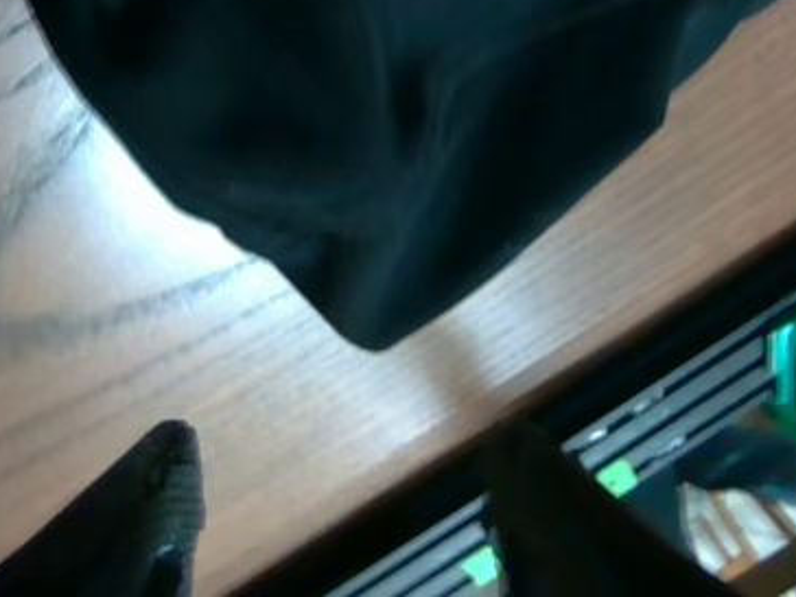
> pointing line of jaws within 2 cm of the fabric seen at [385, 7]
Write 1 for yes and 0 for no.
0
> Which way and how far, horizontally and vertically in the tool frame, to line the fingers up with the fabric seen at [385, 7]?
right 9 mm / up 44 mm
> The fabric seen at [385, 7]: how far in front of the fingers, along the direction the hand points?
79 mm
